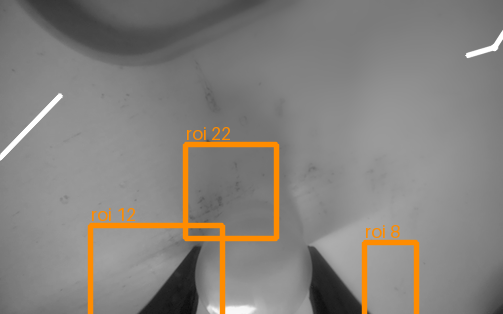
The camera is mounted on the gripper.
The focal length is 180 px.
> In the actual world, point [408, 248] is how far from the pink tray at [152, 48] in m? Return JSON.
{"estimate_m": 0.170}
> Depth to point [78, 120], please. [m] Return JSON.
{"estimate_m": 0.073}
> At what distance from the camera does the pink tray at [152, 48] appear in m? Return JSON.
{"estimate_m": 0.065}
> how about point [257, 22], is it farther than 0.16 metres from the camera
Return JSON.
{"estimate": false}
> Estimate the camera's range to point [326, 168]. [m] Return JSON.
{"estimate_m": 0.092}
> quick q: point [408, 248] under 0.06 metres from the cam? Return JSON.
{"estimate": false}
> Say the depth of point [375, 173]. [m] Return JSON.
{"estimate_m": 0.095}
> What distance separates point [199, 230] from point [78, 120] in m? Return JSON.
{"estimate_m": 0.071}
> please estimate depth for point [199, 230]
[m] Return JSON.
{"estimate_m": 0.094}
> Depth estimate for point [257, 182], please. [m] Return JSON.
{"estimate_m": 0.091}
